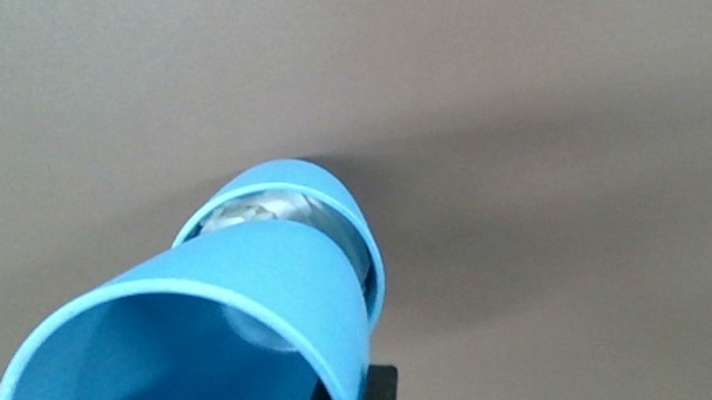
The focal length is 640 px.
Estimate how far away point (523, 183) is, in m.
0.345
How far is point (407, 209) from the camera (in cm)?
34.1
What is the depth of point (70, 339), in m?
0.144
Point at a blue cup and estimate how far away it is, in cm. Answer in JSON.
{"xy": [203, 351], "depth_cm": 20.4}
